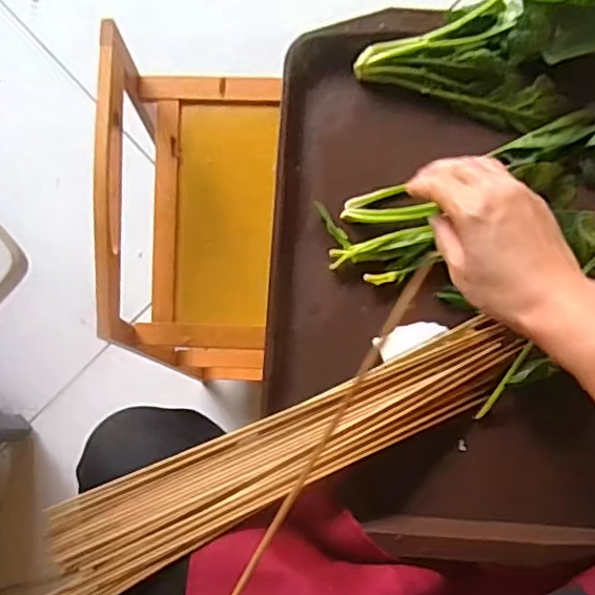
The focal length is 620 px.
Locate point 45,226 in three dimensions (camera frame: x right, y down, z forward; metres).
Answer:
(-0.377, -0.088, 0.975)

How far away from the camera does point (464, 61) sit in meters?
0.554

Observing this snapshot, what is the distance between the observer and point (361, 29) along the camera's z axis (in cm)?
57.5

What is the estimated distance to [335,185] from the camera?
56.1cm

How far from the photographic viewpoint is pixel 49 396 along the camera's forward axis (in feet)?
3.097

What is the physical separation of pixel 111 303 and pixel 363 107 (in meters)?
0.264

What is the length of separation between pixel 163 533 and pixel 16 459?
23.10 inches

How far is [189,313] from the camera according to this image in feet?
1.784

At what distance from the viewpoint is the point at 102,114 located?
499 mm

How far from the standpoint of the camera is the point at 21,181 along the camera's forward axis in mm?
990

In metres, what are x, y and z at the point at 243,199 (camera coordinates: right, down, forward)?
(-0.047, -0.071, 0.561)

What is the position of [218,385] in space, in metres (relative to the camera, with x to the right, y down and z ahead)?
(-0.124, 0.145, 0.950)

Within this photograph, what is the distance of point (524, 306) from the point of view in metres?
0.404

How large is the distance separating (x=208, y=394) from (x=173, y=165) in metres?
0.460

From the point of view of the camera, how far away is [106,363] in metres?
0.941
